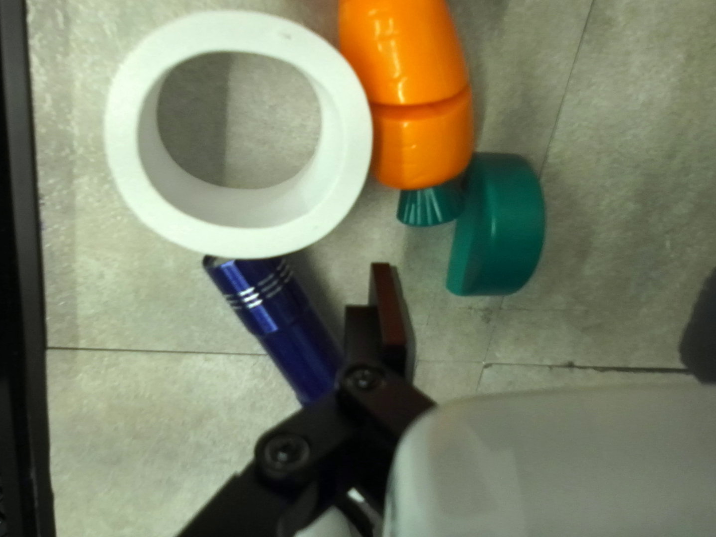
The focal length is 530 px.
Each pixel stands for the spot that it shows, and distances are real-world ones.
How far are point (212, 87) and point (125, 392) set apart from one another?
0.116m

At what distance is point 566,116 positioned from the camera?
0.192m

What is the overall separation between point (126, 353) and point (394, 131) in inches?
4.88

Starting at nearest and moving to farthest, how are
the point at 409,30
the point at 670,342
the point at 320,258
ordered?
the point at 409,30 → the point at 320,258 → the point at 670,342

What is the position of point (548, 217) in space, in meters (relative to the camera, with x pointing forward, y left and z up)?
(0.206, -0.071, 0.019)

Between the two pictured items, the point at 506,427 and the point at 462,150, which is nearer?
the point at 506,427

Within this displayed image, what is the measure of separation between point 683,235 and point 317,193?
160 millimetres

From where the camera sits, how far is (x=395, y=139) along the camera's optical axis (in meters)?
0.148

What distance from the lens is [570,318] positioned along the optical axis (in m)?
0.227

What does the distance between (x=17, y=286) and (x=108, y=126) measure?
0.084 meters

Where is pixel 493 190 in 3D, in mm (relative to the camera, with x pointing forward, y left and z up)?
(173, -43, 25)

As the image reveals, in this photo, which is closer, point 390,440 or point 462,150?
point 390,440

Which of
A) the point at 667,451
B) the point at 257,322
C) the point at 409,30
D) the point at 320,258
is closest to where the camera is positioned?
the point at 667,451

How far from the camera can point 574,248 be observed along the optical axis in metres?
0.214

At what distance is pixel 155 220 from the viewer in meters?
0.133

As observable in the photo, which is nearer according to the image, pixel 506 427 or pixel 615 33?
pixel 506 427

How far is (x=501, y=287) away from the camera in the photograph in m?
0.185

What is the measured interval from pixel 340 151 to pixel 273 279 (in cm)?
4.8

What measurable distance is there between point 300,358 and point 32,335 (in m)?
0.095

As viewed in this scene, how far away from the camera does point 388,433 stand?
95mm

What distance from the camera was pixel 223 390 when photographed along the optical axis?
0.670ft

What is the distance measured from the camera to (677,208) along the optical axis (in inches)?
8.54

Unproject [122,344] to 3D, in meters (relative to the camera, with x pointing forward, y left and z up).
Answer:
(0.187, 0.085, -0.028)
